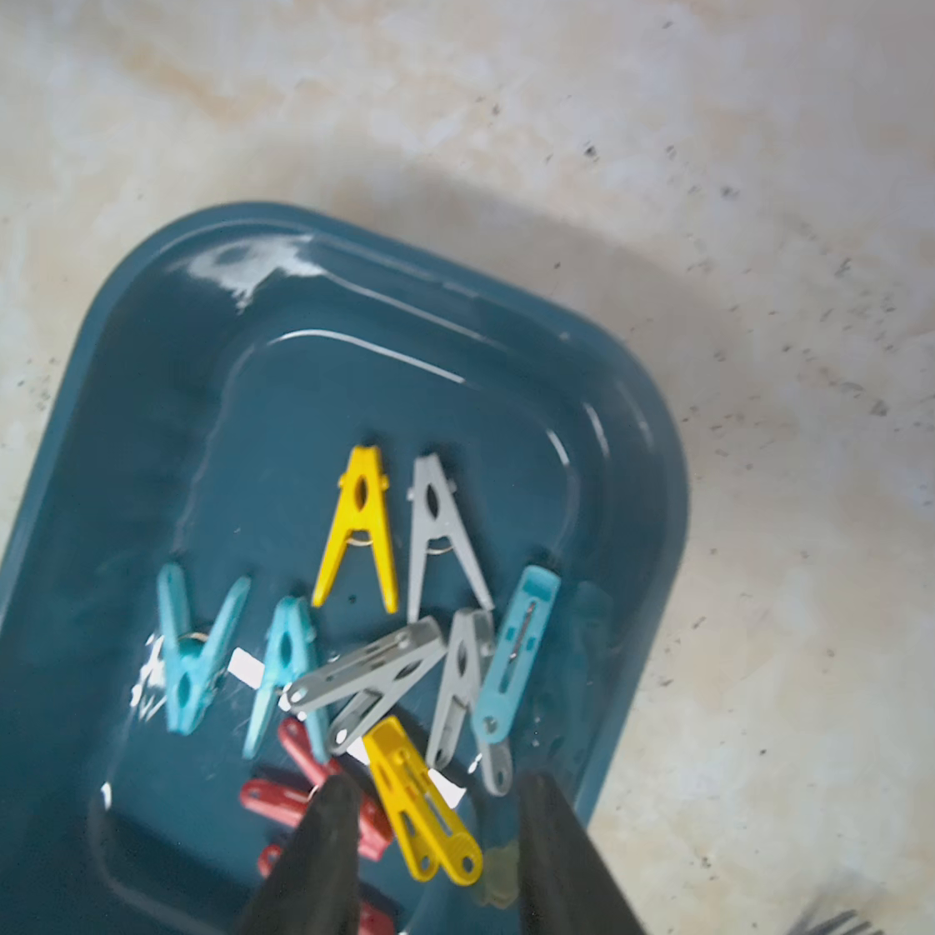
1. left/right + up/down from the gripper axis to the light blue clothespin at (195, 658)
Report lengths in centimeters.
left by 9.0 centimeters; down by 6.3 centimeters
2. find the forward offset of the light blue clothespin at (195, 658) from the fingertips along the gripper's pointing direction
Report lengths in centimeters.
about 8.6 centimeters
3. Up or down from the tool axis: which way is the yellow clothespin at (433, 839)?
down
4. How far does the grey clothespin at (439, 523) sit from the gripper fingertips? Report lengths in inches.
about 4.2 inches
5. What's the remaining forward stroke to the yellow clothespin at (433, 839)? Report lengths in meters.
about 0.055 meters
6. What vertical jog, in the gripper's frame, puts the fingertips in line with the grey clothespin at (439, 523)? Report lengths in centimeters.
down by 2.2 centimeters
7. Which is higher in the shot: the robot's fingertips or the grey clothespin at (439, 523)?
the grey clothespin at (439, 523)
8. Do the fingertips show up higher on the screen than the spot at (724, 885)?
yes
